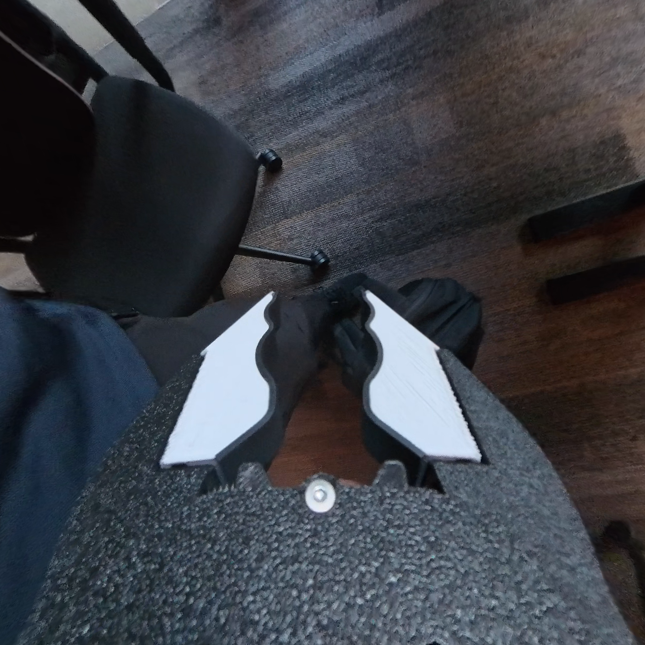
| range to the point at [367, 369] (cm) | 48.4 |
| dist the point at [367, 369] to the point at [181, 440] (cm) | 43.8 |
| the point at [275, 50] to the point at [181, 440] depth separation (cm) | 88.5 |
